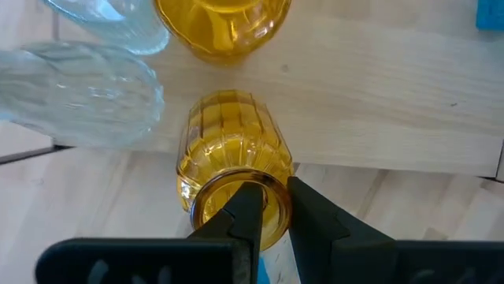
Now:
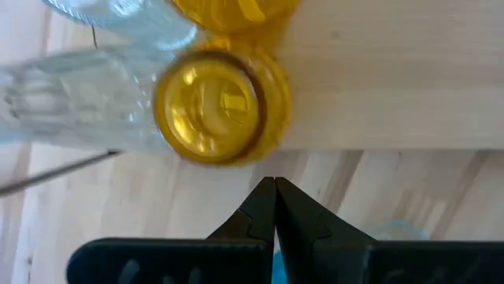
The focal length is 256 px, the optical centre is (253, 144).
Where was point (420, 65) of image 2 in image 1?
[345, 101]
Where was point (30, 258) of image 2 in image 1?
out of view
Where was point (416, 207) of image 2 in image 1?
hidden
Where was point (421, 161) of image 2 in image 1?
[341, 176]
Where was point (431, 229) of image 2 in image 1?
hidden
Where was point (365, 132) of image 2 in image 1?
[303, 148]
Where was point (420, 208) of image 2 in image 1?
hidden
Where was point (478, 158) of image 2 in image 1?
[379, 175]
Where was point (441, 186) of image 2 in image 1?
[354, 197]
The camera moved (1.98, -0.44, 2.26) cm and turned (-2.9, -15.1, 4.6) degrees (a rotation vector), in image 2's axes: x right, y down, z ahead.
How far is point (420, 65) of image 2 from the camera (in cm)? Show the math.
In image 1: (345, 101)
Lens distortion: small
Without the rotation = (345, 101) rotated by (2.9, 15.1, -4.6) degrees = (428, 69)
Disparity in x = 428 − 420 = 8 px, too small to triangulate
Depth by eye ≈ 17.1 cm
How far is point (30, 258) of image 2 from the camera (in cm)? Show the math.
In image 1: out of view, so can't triangulate
Depth by eye ≈ 28.6 cm
